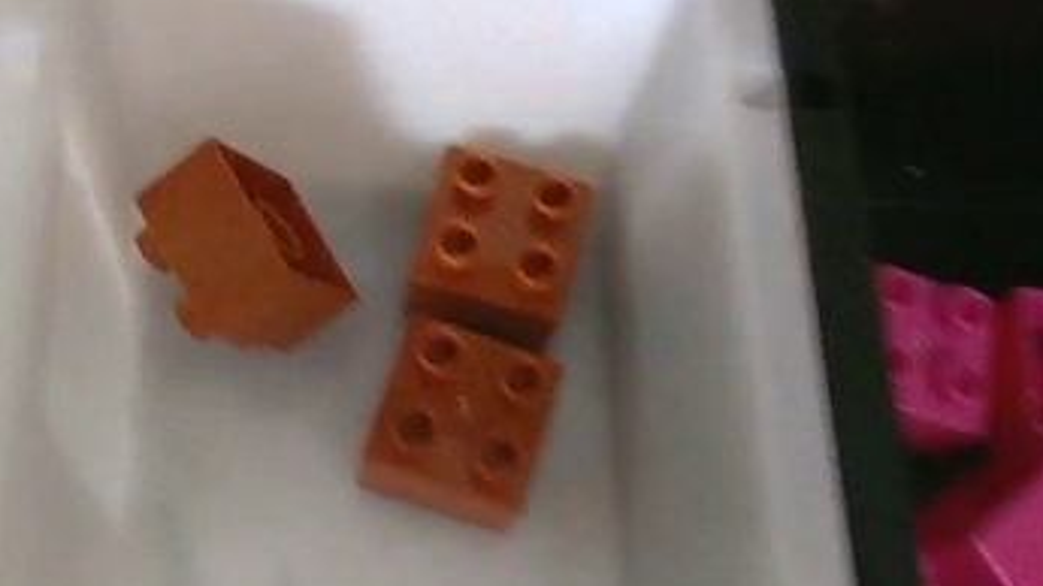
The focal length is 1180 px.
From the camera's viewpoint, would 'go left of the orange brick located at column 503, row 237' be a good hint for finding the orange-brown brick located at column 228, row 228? yes
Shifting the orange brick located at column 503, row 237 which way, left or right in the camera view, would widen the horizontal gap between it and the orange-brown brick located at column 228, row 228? right
